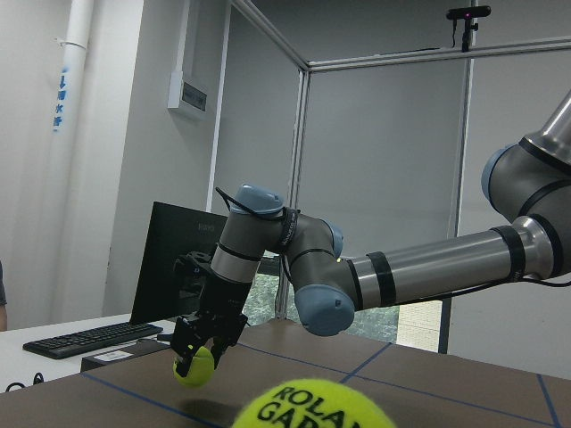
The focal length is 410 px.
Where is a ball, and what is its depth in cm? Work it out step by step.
Location: (201, 370)
Endpoints: (177, 379), (213, 360)
Size in the image = √((213 - 177)² + (379 - 360)²) = 41 px
Real size ≈ 6.4 cm
Depth = focal length · real size / size in the image = 410 · 6.4 / 41 = 64.0 cm
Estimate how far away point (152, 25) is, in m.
2.504
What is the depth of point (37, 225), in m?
2.487
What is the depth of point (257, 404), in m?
0.142
